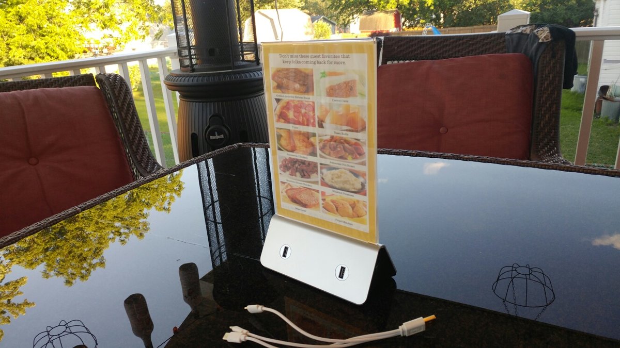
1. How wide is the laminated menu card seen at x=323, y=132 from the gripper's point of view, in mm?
127 millimetres.
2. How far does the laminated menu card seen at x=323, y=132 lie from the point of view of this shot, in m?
0.663 metres.
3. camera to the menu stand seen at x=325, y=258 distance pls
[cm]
69.5 centimetres.
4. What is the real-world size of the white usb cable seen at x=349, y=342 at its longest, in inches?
8.8 inches.
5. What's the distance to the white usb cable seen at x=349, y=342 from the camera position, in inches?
22.7 inches.
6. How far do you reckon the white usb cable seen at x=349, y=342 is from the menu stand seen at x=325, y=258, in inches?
5.5 inches.
